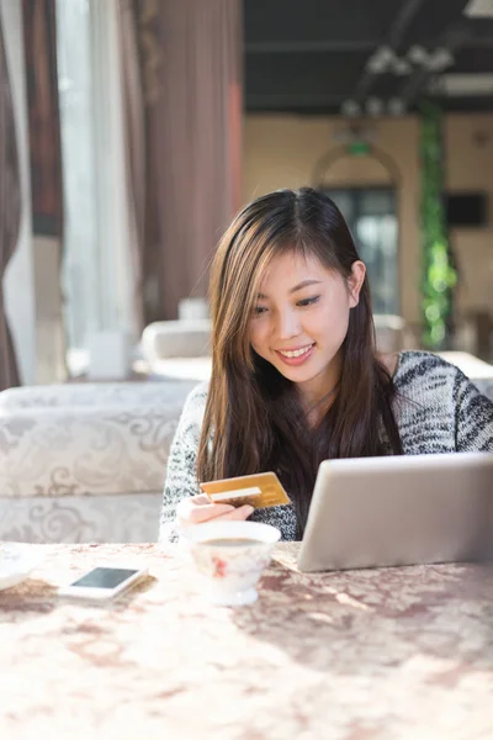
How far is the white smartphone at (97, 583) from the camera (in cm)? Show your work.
Opposite edges: (58, 594), (147, 572)
Real size across the view ~ 11.0 cm
Size in pixels = sqrt((147 - 58)**2 + (594 - 572)**2) = 92 px
Focal length ~ 900 px
Depth = focal length * real size / size in pixels = 900 * 11.0 / 92 = 107.6 cm
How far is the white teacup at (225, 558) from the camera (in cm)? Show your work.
Opposite edges: (184, 538), (280, 538)
Real size across the view ~ 11.0 cm
Size in pixels = 280 - 184 = 96 px
Depth = focal length * real size / size in pixels = 900 * 11.0 / 96 = 103.1 cm
